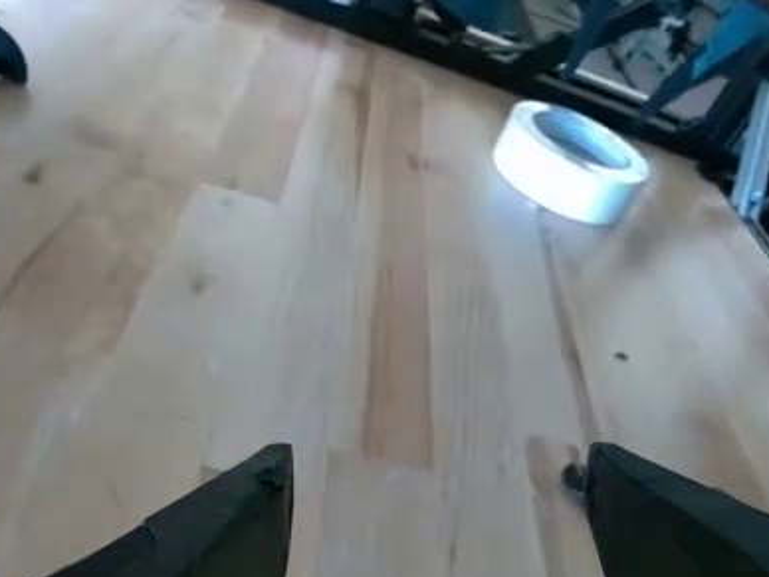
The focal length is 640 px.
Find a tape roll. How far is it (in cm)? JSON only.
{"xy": [565, 159], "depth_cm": 45.3}
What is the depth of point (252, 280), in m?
0.304
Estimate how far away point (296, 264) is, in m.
0.324
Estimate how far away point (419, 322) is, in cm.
32.4
